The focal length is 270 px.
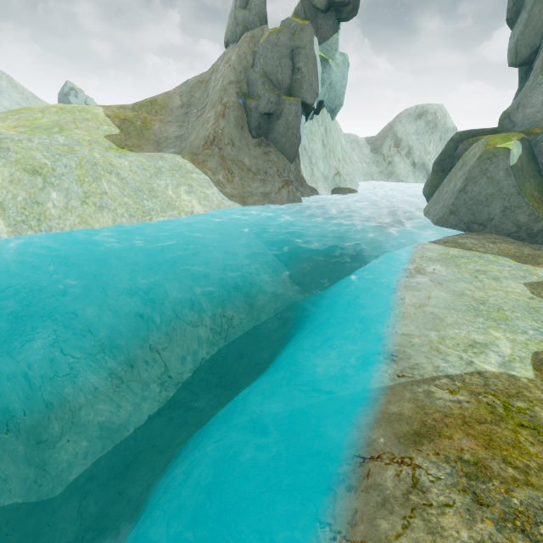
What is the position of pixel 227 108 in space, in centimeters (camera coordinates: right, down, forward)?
(-390, -1456, 2420)

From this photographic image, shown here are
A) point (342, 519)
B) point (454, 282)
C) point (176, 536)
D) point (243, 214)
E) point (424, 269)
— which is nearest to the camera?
point (342, 519)

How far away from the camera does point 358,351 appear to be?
23.3ft

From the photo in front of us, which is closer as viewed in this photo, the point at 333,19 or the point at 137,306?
the point at 137,306

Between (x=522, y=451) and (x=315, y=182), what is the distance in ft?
90.1

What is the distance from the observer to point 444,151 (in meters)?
23.5

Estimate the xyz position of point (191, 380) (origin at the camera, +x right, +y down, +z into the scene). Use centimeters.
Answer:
(-401, 545, 1358)

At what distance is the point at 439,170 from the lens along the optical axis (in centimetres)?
2430

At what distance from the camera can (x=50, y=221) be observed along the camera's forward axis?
528 inches

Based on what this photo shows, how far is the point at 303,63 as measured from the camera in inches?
931

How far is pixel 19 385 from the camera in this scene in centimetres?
905

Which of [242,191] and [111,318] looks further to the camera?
[242,191]

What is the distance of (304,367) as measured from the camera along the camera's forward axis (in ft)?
24.2

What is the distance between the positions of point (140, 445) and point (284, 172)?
22.8 m

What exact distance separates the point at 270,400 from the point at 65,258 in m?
12.2

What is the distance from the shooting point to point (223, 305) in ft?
51.7

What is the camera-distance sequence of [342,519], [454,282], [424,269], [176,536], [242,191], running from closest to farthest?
1. [342,519]
2. [176,536]
3. [454,282]
4. [424,269]
5. [242,191]

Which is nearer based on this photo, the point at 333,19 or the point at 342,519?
the point at 342,519

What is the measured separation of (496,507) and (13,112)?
36.2m

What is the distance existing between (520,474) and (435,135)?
60.0 meters

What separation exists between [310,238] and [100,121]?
2162cm

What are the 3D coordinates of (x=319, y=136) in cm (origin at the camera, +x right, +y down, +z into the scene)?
(525, -1483, 2975)

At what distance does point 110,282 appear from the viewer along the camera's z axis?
1289cm
